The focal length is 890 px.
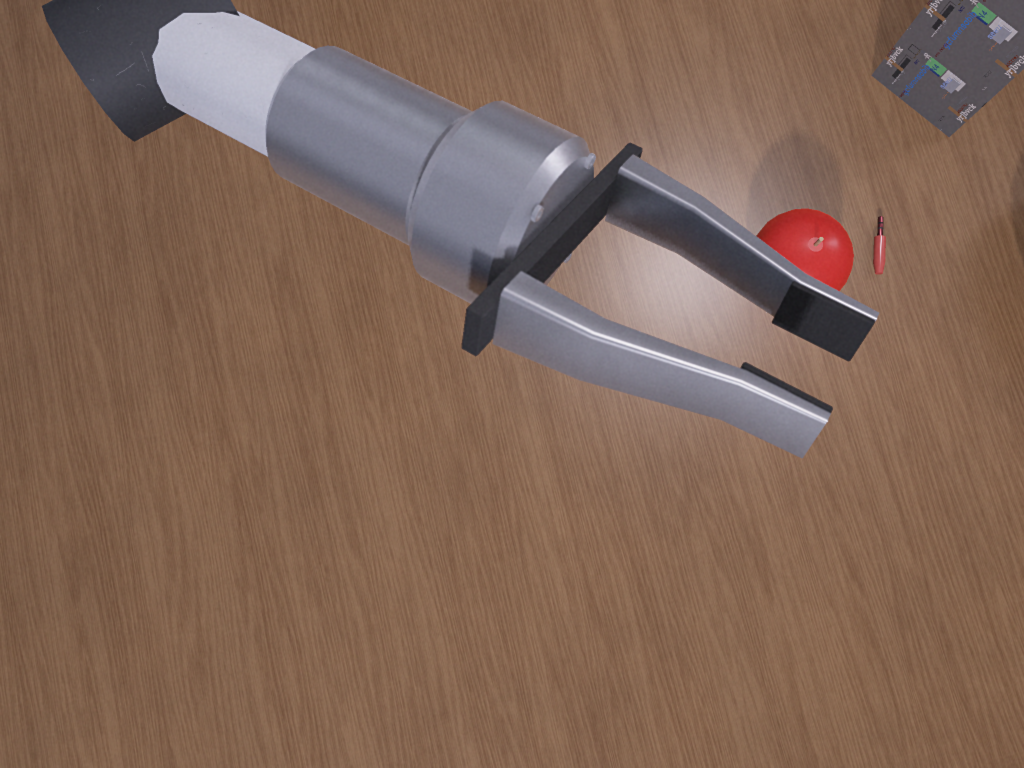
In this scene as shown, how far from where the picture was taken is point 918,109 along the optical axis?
0.588 metres

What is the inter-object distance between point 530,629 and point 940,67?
42.7 cm

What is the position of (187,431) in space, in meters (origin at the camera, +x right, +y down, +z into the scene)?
(-0.206, 0.030, 0.563)

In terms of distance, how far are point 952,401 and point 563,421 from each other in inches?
9.70

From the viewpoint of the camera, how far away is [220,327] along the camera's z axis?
1.882 feet

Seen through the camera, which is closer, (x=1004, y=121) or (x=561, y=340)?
(x=561, y=340)

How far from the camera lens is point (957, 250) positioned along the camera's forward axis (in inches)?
22.70

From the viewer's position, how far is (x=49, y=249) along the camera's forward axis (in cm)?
58.3

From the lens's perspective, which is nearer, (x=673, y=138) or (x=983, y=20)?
(x=983, y=20)

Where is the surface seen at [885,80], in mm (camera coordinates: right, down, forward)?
(248, -202, 590)

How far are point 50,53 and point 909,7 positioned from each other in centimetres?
58.7

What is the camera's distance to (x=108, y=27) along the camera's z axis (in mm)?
307

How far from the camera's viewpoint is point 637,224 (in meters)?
0.310

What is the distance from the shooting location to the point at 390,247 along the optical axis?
1.906 ft

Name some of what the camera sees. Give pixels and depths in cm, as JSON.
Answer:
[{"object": "plug", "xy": [879, 248], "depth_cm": 57.0}]

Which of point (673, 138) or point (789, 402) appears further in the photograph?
point (673, 138)

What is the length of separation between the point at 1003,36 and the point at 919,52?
0.197 ft

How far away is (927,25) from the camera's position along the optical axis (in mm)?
527
